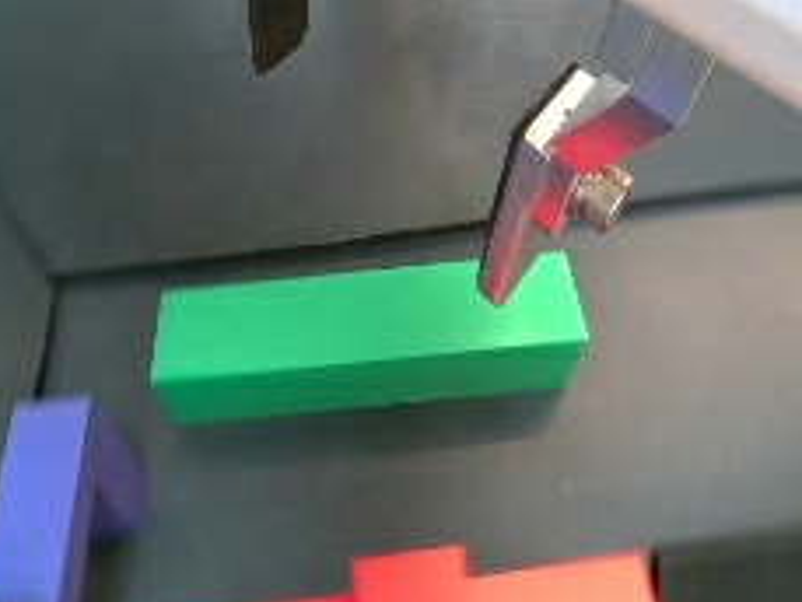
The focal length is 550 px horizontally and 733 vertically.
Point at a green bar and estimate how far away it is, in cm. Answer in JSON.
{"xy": [401, 334], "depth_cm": 25.3}
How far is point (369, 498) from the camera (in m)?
0.257
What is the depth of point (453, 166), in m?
0.311
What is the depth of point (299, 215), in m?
0.312
